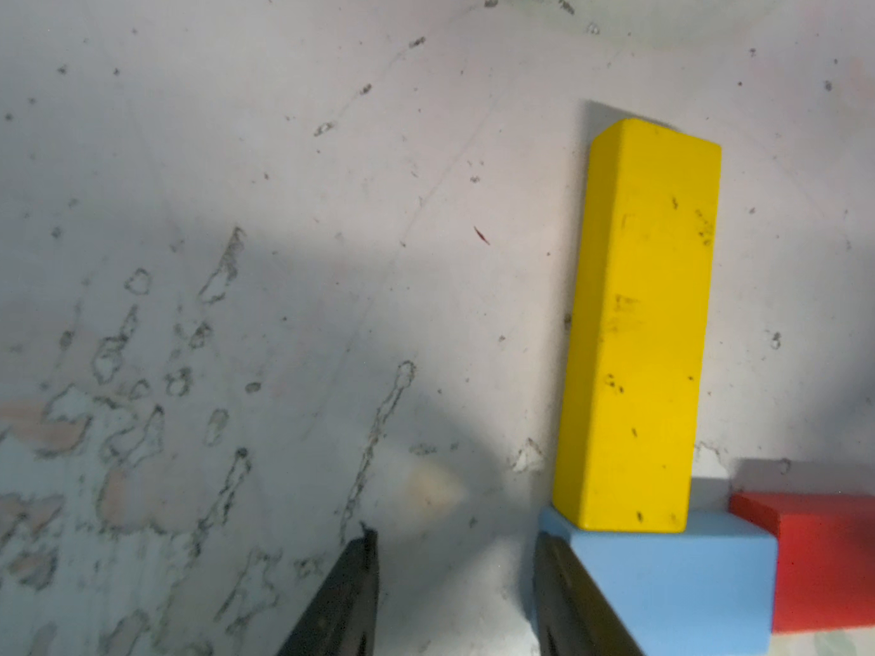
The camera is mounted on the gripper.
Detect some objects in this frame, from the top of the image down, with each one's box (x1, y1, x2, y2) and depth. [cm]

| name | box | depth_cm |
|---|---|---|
| yellow rectangular block | [553, 119, 721, 533] | 9.7 |
| light blue block | [539, 507, 777, 656] | 10.2 |

